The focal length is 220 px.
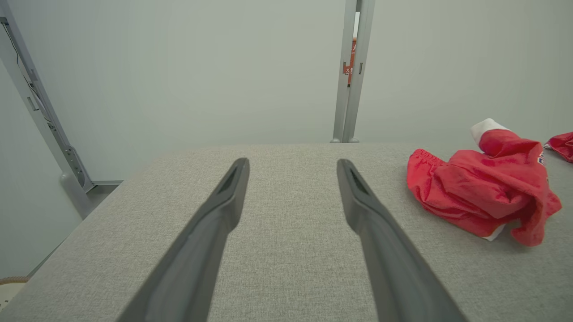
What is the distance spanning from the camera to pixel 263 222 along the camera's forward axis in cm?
27.4

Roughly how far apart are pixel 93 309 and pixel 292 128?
2.174 ft

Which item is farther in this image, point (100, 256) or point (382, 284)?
point (100, 256)

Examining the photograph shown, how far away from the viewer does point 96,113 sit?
0.72m

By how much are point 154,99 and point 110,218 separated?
0.52m

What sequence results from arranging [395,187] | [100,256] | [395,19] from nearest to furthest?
[100,256]
[395,187]
[395,19]

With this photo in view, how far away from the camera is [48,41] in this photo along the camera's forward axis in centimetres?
60.4

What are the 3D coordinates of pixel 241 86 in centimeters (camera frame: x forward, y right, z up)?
(70.0, -14.6, 22.0)

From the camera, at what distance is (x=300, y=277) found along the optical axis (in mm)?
215

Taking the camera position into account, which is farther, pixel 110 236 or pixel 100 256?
pixel 110 236

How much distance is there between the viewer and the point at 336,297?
200 millimetres

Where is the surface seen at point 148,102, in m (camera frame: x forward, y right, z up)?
(0.712, -0.457, 0.172)

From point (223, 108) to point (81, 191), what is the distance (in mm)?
499

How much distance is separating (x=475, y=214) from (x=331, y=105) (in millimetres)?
558

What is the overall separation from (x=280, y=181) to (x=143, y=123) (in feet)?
2.12

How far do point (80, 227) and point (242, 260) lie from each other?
25.8 cm

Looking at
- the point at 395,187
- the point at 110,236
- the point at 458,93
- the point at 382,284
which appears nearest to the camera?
the point at 382,284

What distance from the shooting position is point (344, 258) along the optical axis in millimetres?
231

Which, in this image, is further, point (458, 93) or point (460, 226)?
point (458, 93)

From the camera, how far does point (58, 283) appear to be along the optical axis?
21.6cm

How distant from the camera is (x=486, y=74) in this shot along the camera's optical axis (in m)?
0.70

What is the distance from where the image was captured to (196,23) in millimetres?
609

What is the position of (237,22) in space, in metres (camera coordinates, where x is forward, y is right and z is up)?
(0.613, -0.139, 0.377)
